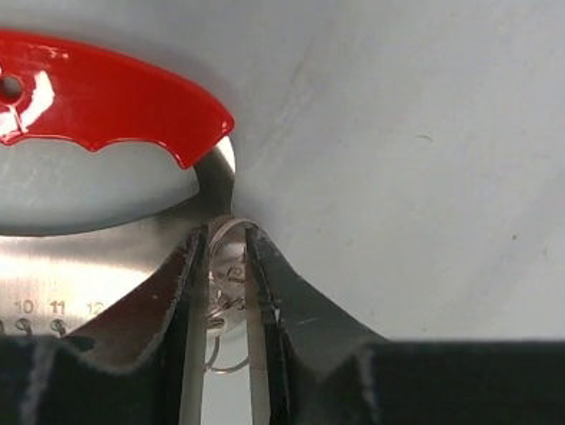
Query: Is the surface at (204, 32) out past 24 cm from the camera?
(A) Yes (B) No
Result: B
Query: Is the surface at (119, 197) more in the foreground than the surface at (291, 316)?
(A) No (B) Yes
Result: A
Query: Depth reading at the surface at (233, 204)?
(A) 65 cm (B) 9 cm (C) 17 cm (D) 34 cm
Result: C
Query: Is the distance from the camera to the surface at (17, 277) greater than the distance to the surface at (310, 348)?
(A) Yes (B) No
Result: A
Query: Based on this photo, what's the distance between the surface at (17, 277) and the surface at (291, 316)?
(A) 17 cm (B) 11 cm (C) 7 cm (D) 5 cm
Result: B
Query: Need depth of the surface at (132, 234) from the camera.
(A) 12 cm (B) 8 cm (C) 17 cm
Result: C
